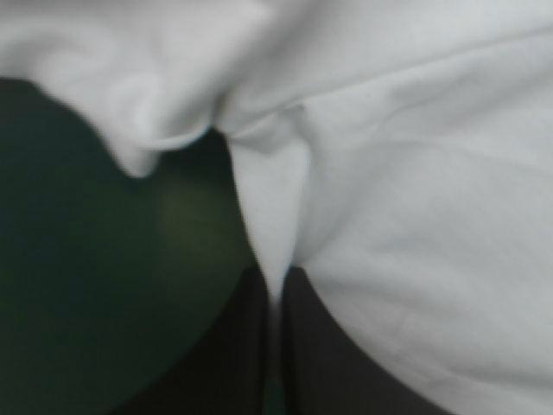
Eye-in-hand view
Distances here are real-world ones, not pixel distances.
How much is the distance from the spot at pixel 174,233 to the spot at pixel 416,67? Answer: 3.2 inches
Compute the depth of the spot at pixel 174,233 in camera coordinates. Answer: 5.1 inches
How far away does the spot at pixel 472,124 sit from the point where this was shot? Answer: 4.5 inches
